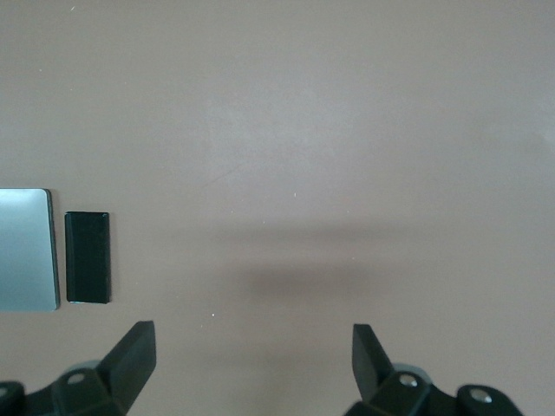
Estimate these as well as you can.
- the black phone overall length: 15.8 cm
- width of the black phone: 7.7 cm
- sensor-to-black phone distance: 56.7 cm
